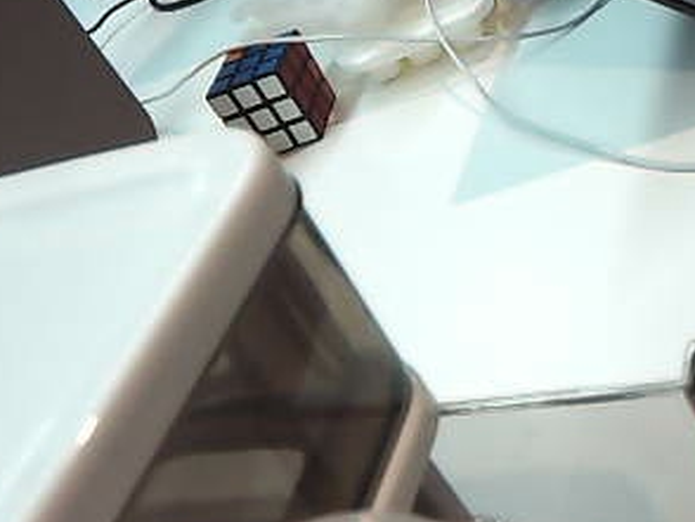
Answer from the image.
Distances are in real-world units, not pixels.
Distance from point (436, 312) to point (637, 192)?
~12 cm

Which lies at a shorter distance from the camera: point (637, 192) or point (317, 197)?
Point (637, 192), it seems.

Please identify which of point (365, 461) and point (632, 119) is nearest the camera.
I'd say point (365, 461).

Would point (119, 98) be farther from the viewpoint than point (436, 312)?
Yes.

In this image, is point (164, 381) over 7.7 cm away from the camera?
Yes.

